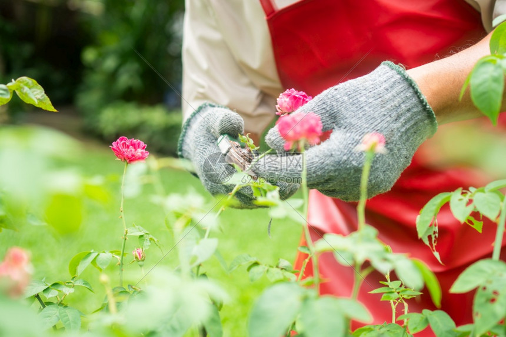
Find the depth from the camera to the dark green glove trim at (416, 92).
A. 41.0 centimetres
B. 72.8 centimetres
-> B. 72.8 centimetres
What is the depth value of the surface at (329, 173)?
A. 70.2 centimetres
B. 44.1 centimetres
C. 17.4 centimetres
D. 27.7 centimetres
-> A. 70.2 centimetres
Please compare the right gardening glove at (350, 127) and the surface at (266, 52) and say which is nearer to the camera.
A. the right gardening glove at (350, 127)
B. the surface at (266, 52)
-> A. the right gardening glove at (350, 127)
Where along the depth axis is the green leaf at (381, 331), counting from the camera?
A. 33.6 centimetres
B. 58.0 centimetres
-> B. 58.0 centimetres
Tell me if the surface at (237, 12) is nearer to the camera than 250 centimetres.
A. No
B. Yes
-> B. Yes
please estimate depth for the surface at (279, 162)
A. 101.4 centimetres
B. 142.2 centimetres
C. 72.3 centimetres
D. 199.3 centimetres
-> C. 72.3 centimetres
